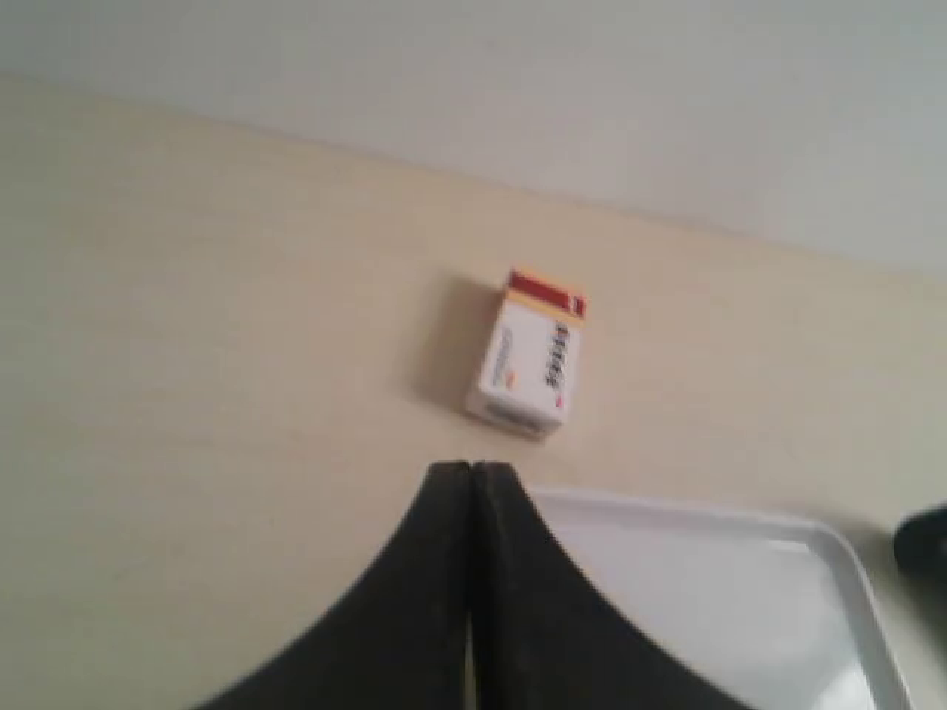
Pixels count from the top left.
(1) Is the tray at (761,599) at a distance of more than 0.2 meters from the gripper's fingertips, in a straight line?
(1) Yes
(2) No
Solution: 1
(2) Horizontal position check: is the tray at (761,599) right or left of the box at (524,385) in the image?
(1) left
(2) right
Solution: 2
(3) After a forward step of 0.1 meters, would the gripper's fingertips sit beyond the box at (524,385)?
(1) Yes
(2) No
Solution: 2
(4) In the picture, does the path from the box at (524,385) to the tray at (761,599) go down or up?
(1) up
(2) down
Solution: 2
